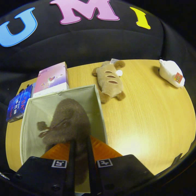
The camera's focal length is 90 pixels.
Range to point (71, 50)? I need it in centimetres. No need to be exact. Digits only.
47
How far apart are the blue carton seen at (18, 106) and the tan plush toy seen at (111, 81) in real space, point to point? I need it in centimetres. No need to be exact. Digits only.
45
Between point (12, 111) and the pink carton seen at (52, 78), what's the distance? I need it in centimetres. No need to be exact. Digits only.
30
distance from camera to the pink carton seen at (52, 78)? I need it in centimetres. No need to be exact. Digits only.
35
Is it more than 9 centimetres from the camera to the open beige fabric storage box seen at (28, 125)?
Yes.
